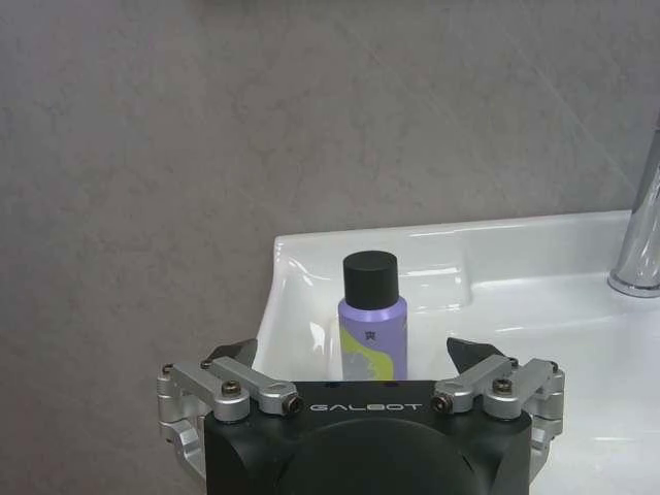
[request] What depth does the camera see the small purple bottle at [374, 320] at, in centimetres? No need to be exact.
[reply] 24
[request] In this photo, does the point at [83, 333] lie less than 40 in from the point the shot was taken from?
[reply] Yes
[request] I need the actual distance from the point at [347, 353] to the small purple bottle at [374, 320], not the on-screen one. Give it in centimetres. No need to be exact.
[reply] 3
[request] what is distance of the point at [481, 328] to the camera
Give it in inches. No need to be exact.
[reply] 16
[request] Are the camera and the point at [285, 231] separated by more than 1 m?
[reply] No
